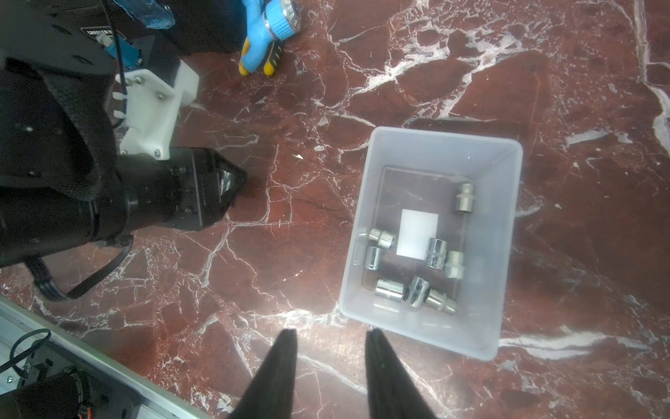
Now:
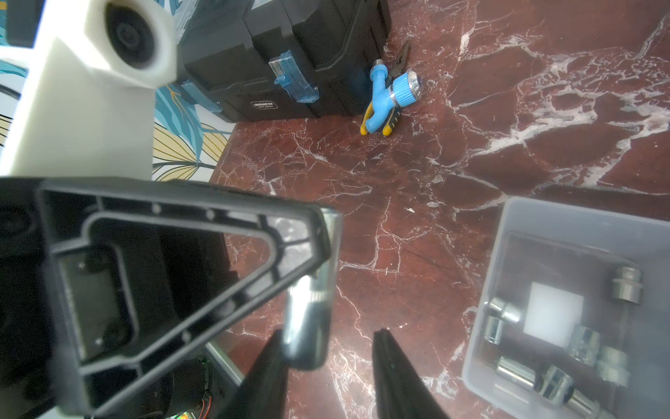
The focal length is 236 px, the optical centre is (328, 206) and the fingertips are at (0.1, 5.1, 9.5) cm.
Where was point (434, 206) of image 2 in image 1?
[321, 149]
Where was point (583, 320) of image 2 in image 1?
[437, 234]
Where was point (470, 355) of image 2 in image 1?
[349, 285]
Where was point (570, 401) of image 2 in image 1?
[427, 299]
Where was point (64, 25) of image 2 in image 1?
out of view
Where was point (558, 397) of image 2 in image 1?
[419, 300]
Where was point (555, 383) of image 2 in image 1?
[417, 290]
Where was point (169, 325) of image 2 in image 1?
out of view
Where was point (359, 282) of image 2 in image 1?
[253, 240]
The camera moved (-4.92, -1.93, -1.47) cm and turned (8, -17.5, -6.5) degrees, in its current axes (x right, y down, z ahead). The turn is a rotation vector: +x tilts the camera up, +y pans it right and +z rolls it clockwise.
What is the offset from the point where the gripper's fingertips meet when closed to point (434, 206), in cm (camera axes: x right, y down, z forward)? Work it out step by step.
Match in image 1: (321, 149)
Lens distortion: small
With the camera's turn undone = (321, 149) rotated by (-8, 17.5, 6.5) degrees = (399, 185)
Parallax in x = 399 - 434 = -35 px
Pixels from centre = 399 - 328 = 71 px
Depth = (focal length * move right - pixels from centre * move ahead) / parallax = (236 * (-4.92) - 71 * (-1.47)) / (-35) = (-1161.12 - (-104.37)) / (-35) = -1056.75 / (-35) = 30.2 cm
Right of the camera = (x - centre x) * depth / focal length = (434 - 328) * 30.2 / 236 = 13.6 cm
Down from the camera = (y - centre y) * depth / focal length = (206 - 206) * 30.2 / 236 = 0.0 cm
Offset = (right, down, depth) - fingertips = (13.6, 0.0, 30.2) - (0.1, 5.1, 9.5) = (13.5, -5.1, 20.7) cm
Is that point where the fingertips would close? no
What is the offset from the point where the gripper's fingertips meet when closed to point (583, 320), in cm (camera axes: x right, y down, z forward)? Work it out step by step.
Match in image 1: (437, 234)
Lens distortion: small
With the camera's turn undone = (437, 234) rotated by (-8, 17.5, 6.5) degrees = (542, 299)
Parallax in x = 542 - 583 = -41 px
Pixels from centre = 542 - 328 = 214 px
Depth = (focal length * move right - pixels from centre * move ahead) / parallax = (236 * (-4.92) - 214 * (-1.47)) / (-41) = (-1161.12 - (-314.58)) / (-41) = -846.54 / (-41) = 20.6 cm
Right of the camera: about 22.4 cm
Down from the camera: about 9.4 cm
Offset = (right, down, depth) - fingertips = (22.4, 9.4, 20.6) - (0.1, 5.1, 9.5) = (22.3, 4.3, 11.1) cm
Is that point where the fingertips would close? no
